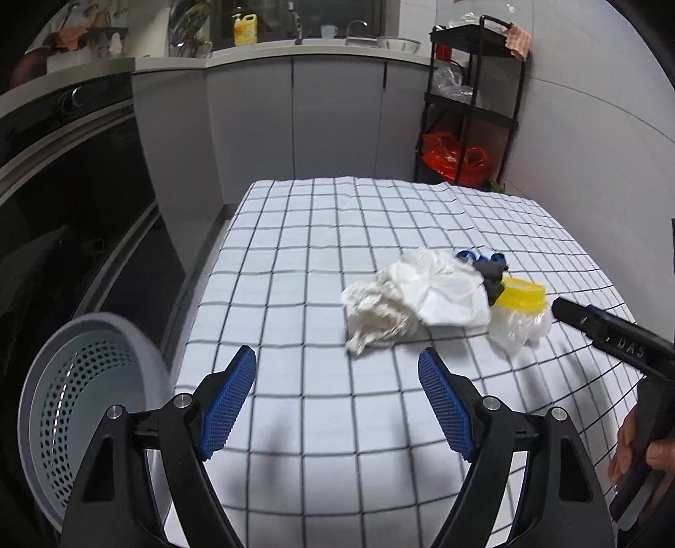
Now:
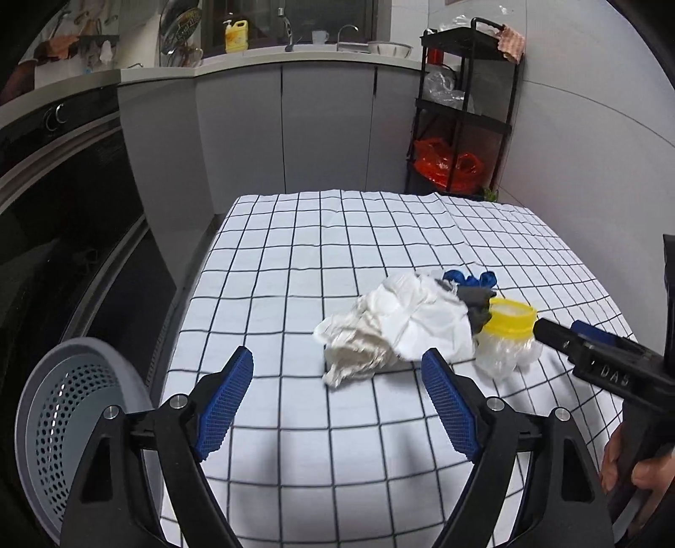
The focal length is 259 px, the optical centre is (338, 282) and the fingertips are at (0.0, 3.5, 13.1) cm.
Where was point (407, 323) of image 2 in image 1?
[427, 292]
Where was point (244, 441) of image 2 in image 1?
[265, 410]
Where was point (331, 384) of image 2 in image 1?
[354, 351]
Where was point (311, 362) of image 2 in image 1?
[332, 331]
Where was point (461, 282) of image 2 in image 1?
[473, 260]
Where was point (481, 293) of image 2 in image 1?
[495, 266]
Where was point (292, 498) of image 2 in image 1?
[315, 467]
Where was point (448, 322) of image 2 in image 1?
[466, 290]
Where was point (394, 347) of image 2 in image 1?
[416, 312]
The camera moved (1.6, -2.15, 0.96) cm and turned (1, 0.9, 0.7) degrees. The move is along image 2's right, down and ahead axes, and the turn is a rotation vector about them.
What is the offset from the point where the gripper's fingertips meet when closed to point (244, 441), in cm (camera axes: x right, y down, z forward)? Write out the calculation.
In image 1: (265, 410)
Lens distortion: too large to triangulate
Depth by eye ~ 16.2 cm
Right of the camera ~ -7.3 cm
Down from the camera ~ 12.3 cm
From the fingertips = (right, down, depth) - fingertips = (-7.3, 12.3, 16.2) - (0.0, 3.5, 13.1) = (-7.3, 8.8, 3.1) cm
Between the fingers? no
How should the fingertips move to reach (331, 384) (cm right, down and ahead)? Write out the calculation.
In image 1: (354, 351)
Lens distortion: too large to triangulate
Depth by eye ~ 19.4 cm
Right of the camera ~ -0.6 cm
Down from the camera ~ 8.1 cm
From the fingertips = (right, down, depth) - fingertips = (-0.6, 8.1, 19.4) - (0.0, 3.5, 13.1) = (-0.6, 4.6, 6.3) cm
Between the fingers? no
